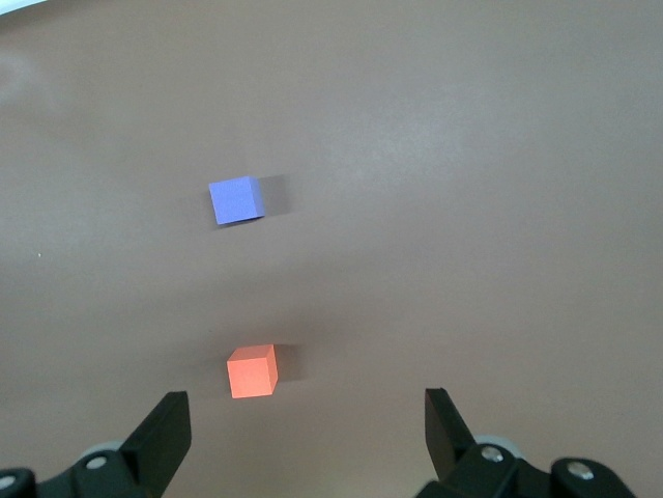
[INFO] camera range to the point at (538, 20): 586mm
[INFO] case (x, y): Not in this picture
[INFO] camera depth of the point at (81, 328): 672mm
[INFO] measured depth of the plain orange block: 609mm
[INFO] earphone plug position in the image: Not in view
